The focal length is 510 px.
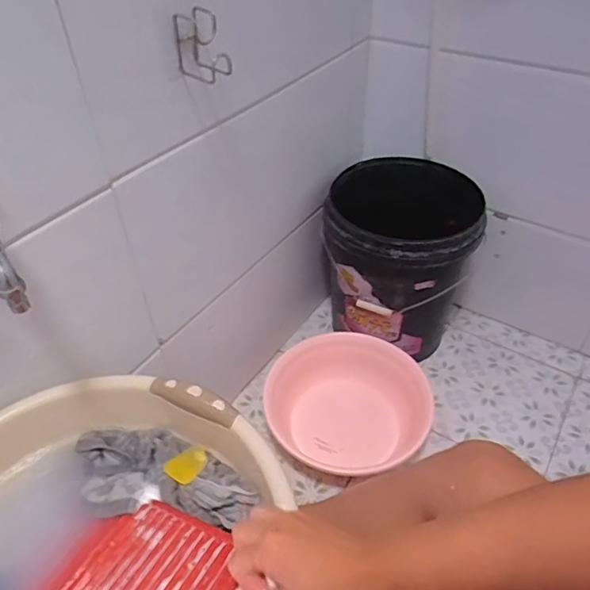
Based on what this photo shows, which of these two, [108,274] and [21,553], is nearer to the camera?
[21,553]

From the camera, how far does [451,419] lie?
108.2cm

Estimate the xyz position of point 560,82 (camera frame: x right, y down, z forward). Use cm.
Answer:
(47.7, -38.1, 92.1)

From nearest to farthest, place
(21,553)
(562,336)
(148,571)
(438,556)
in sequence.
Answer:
(438,556)
(148,571)
(21,553)
(562,336)

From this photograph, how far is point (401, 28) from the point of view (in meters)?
1.134

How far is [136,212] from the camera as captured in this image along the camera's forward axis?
70.6 cm

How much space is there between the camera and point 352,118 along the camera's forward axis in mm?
1293

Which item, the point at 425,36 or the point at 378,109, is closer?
the point at 425,36

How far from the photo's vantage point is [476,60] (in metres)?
0.977

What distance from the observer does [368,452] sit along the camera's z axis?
1.097 m

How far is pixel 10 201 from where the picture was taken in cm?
54.9

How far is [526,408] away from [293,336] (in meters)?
0.544

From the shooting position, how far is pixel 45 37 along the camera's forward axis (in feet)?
1.689

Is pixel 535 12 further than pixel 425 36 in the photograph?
No

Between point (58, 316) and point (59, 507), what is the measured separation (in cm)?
22.4

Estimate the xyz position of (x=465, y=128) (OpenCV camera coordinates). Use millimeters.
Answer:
(387, -378, 1161)

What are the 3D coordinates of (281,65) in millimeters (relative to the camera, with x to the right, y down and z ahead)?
(-38, -671, 1499)

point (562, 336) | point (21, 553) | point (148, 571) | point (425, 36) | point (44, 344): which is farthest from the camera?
point (562, 336)

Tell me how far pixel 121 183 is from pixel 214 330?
0.377 metres

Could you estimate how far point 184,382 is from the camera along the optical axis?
90.2 centimetres

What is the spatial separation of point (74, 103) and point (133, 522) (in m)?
0.465

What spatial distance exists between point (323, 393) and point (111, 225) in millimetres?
634

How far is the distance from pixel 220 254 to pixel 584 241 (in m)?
0.730
